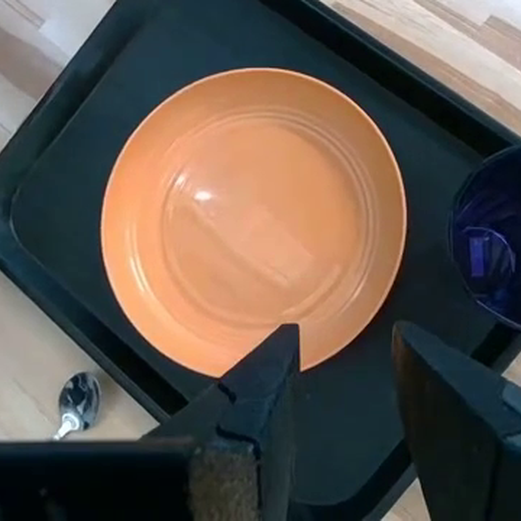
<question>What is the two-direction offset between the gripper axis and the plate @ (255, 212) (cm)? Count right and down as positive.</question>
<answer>[-5.5, 4.6]</answer>
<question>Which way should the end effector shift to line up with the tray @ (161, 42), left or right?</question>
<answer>left</answer>
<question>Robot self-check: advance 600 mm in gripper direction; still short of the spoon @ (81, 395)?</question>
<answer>No</answer>
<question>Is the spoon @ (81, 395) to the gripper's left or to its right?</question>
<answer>left</answer>
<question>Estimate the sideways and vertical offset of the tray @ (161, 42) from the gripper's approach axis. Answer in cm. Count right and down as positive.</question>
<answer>[-14.7, -9.4]</answer>
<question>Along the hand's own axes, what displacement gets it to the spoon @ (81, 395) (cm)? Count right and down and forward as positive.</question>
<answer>[-20.6, 19.5, 24.1]</answer>
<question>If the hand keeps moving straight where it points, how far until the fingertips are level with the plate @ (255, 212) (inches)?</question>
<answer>11.7</answer>
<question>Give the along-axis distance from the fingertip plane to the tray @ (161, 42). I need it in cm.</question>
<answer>38.2</answer>
